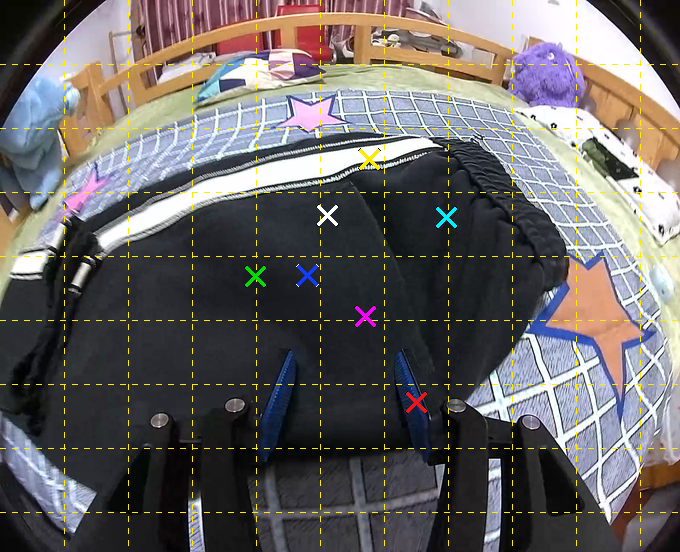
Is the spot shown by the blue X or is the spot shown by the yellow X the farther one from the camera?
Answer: The spot shown by the yellow X, it's more distant.
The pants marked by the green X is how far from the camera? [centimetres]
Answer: The pants marked by the green X sits about 14.7 centimeters away.
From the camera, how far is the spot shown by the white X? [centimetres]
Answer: About 16.7 centimeters.
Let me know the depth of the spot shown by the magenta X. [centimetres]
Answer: About 13.2 centimeters.
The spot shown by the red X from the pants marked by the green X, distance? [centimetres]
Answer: Roughly 11.1 centimeters.
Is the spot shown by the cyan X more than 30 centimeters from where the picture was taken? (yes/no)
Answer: No.
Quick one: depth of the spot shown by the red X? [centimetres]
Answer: 8.1 centimeters.
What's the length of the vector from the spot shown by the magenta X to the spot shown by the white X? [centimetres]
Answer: It comes to 7.4 centimeters.
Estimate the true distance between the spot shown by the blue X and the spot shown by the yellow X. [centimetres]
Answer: I'd say 11.1 centimeters.
